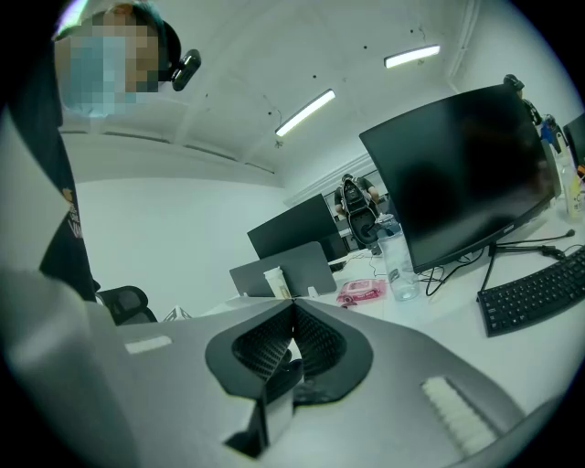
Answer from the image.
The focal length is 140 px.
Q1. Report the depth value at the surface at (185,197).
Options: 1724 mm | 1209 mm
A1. 1724 mm

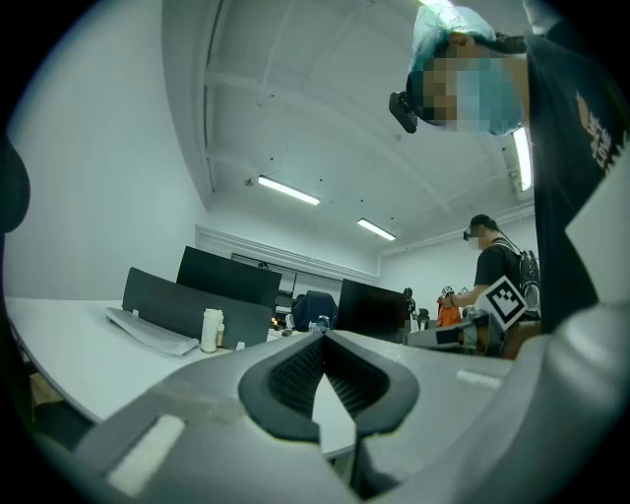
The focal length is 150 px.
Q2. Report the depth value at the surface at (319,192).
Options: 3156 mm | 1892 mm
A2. 3156 mm

